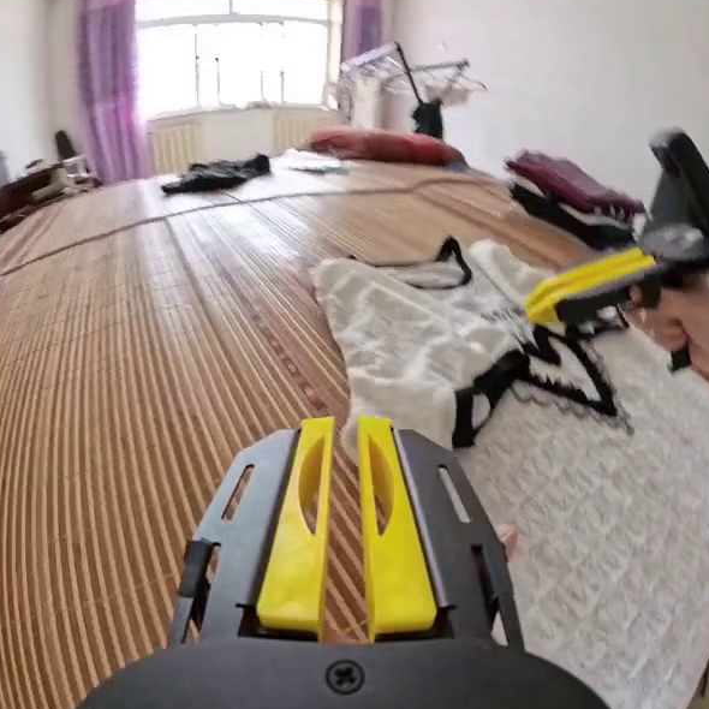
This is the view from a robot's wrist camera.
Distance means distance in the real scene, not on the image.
Operator: Could you work out the distance between point (x=623, y=371) and point (x=131, y=262)?
Robot: 852 mm.
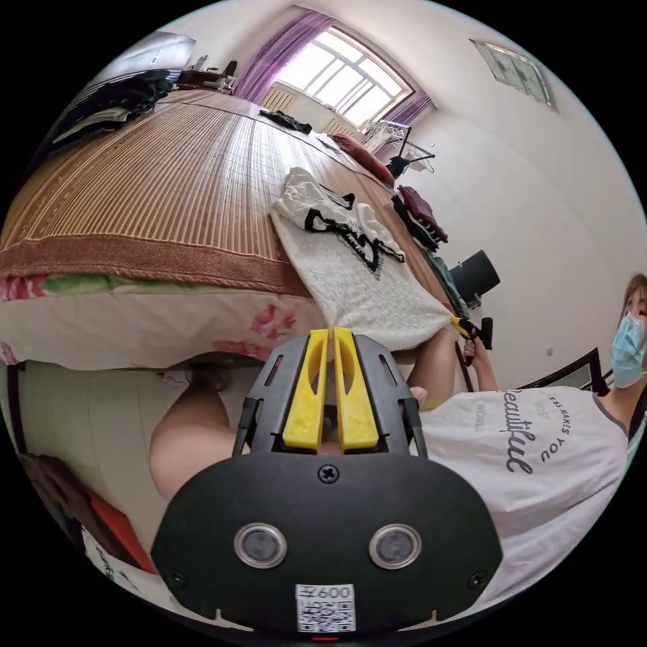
Operator: Could you work out the distance between point (x=466, y=233) and point (x=443, y=174)?
Robot: 1259 mm.
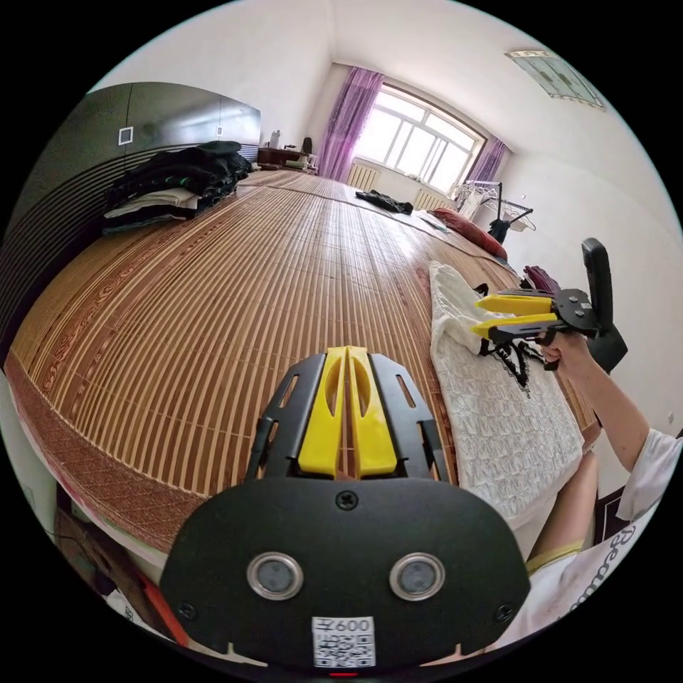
Operator: Could you work out the distance between point (x=471, y=204) and point (x=320, y=459)?
Robot: 4288 mm.
